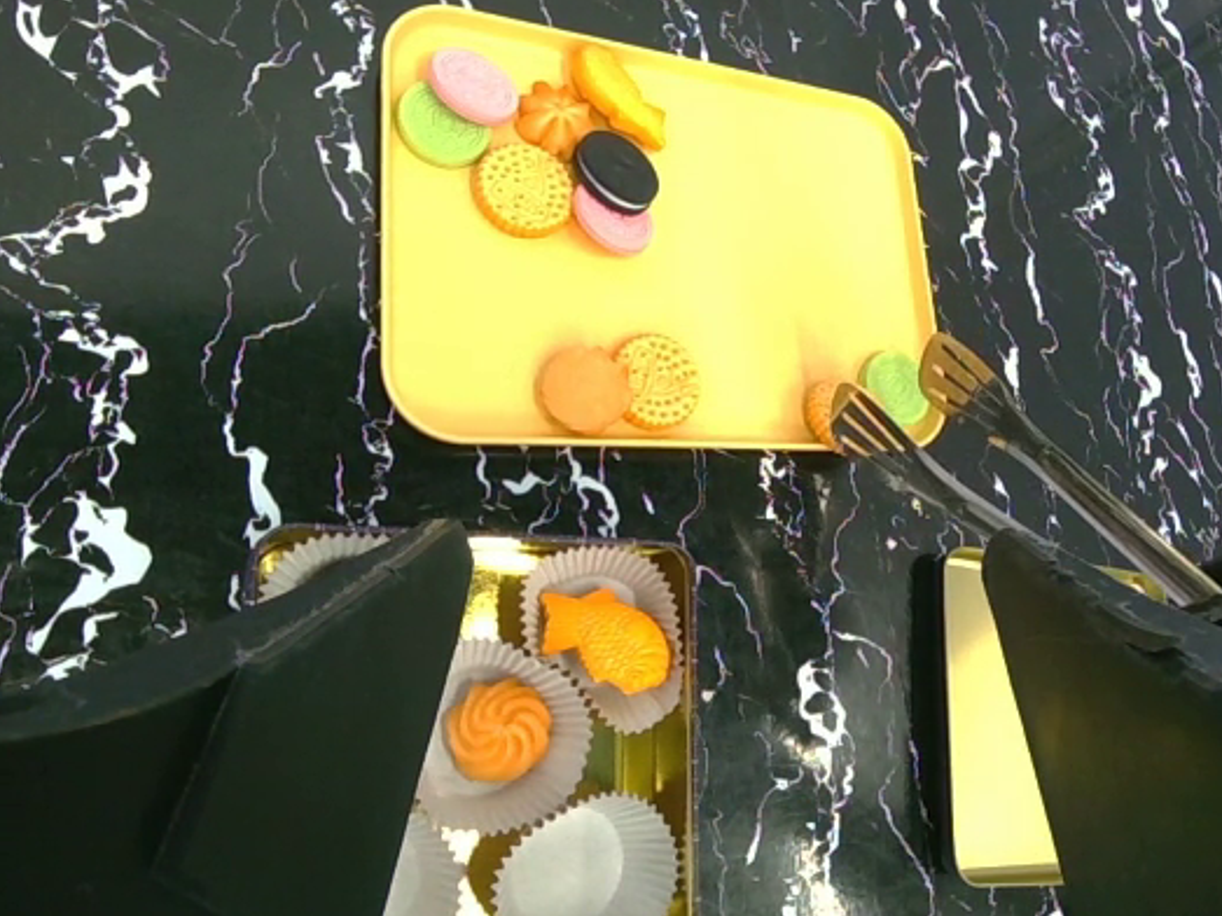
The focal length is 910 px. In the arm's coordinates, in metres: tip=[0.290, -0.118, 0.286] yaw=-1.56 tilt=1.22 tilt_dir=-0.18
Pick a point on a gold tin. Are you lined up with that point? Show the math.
Gold tin: pixel (655, 793)
Going straight down, the gripper lands at: (439, 652)
Error right in the image ≈ 0.089 m
Error up in the image ≈ -0.056 m
Image right, in the arm's axes = (cos(yaw), sin(yaw)) = (cos(-1.56), sin(-1.56)) = (0.011, -1.000)
Image up, in the arm's axes = (-sin(yaw), cos(yaw)) = (1.000, 0.011)
Move = error right × image right + error up × image up = 0.089 × (0.011, -1.000) + (-0.056) × (1.000, 0.011) = (-0.055, -0.090) m
Goal = tip + move = (0.290, -0.118) + (-0.055, -0.090) = (0.235, -0.208) m
Distance to move = √((-0.055)² + (-0.090)²) = 0.105 m
Lined up (within 0.02 m)? 0.105 ≥ 0.02, so no
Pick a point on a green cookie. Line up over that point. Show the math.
Green cookie: pixel (896, 384)
Going straight down, the gripper lands at: (439, 652)
Error right in the image ≈ 0.234 m
Error up in the image ≈ 0.156 m
Image right, in the arm's axes = (cos(yaw), sin(yaw)) = (cos(-1.56), sin(-1.56)) = (0.011, -1.000)
Image up, in the arm's axes = (-sin(yaw), cos(yaw)) = (1.000, 0.011)
Move = error right × image right + error up × image up = 0.234 × (0.011, -1.000) + 0.156 × (1.000, 0.011) = (0.159, -0.232) m
Goal = tip + move = (0.290, -0.118) + (0.159, -0.232) = (0.449, -0.350) m
Distance to move = √(0.159² + (-0.232)²) = 0.281 m
Lined up to begin with (within 0.02 m)? 0.281 ≥ 0.02, so no
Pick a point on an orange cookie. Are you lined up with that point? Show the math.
Orange cookie: pixel (821, 407)
Going straight down, the gripper lands at: (439, 652)
Error right in the image ≈ 0.179 m
Error up in the image ≈ 0.132 m
Image right, in the arm's axes = (cos(yaw), sin(yaw)) = (cos(-1.56), sin(-1.56)) = (0.011, -1.000)
Image up, in the arm's axes = (-sin(yaw), cos(yaw)) = (1.000, 0.011)
Move = error right × image right + error up × image up = 0.179 × (0.011, -1.000) + 0.132 × (1.000, 0.011) = (0.134, -0.178) m
Goal = tip + move = (0.290, -0.118) + (0.134, -0.178) = (0.424, -0.296) m
Distance to move = √(0.134² + (-0.178)²) = 0.223 m
Lined up (within 0.02 m)? 0.223 ≥ 0.02, so no
